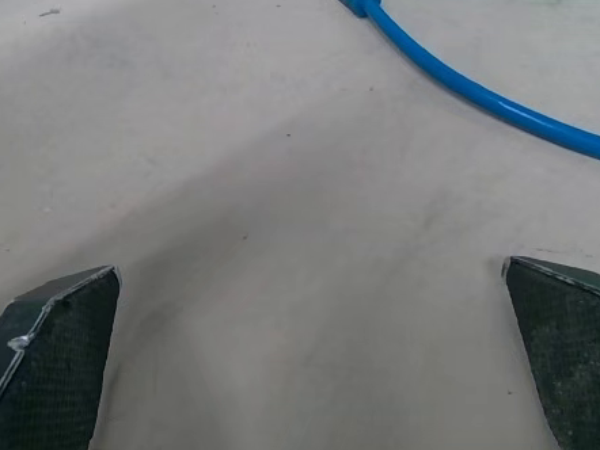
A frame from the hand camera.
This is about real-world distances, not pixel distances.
1. How far is pixel x=437, y=57 to pixel x=508, y=2?
Approximately 0.043 m.
2. Determine the distance from pixel x=513, y=279 to pixel x=413, y=189.
Around 0.034 m.
3. I need the depth offset of pixel x=501, y=422 relative to pixel x=22, y=334, please.
Pixel x=501, y=422 sits 0.025 m further back.
4. Which is the more faraway one, pixel x=513, y=279 or pixel x=437, y=57?
That's pixel x=437, y=57.
